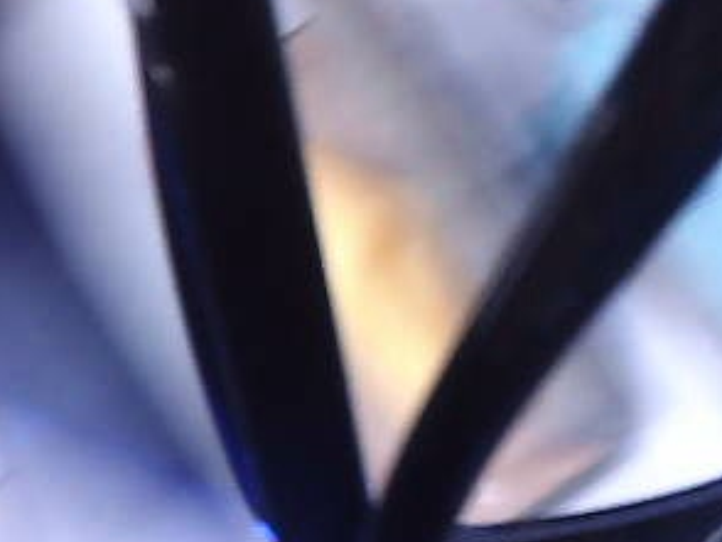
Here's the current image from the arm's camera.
range the point at 698,347 to the point at 367,187 (centimetres)	11.1
point-to-point distance the point at 340,57–the point at 524,202 (centimetres)	7.8
the point at 580,381 depth (from camera) (centimetres)	30.7
the point at 406,128 z distance from camera (centimetres)	34.5
